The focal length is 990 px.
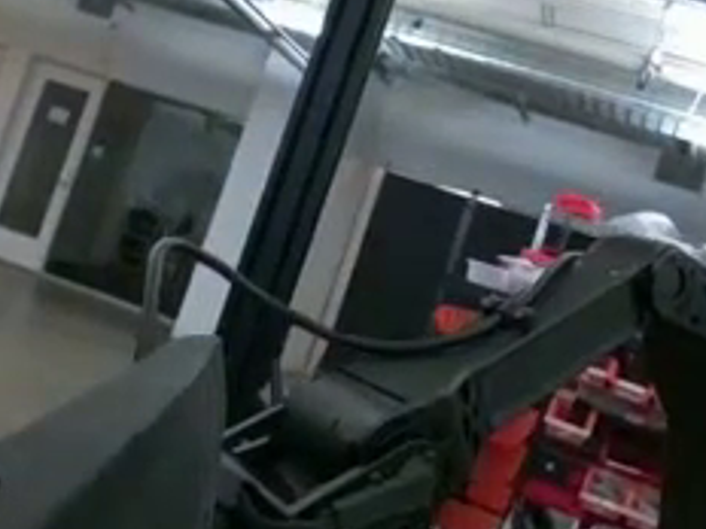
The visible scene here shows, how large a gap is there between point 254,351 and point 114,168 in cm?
485.9

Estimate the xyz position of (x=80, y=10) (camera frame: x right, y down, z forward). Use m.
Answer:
(-1.498, -1.403, 5.398)

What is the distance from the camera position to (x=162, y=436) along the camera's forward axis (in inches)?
3.42

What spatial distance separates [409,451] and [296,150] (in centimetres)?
32.4

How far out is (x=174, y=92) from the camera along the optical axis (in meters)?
5.34

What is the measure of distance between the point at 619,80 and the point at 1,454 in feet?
15.52

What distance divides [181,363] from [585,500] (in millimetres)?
2248

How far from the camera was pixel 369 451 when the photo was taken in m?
0.40

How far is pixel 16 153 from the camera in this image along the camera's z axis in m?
5.35

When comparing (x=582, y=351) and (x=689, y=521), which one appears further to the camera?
(x=689, y=521)

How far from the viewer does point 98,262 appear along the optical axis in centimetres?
531.7

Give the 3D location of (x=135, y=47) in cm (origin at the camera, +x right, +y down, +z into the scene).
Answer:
(-118.8, -119.5, 537.0)

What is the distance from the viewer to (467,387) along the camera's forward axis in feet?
1.41

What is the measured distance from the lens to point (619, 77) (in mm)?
4536

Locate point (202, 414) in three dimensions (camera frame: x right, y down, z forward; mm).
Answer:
(-15, 15, 97)

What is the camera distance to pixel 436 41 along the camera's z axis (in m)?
4.73

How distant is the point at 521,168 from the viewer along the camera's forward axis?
4868mm

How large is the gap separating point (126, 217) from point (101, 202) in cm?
15.9

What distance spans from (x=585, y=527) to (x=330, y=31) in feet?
5.85
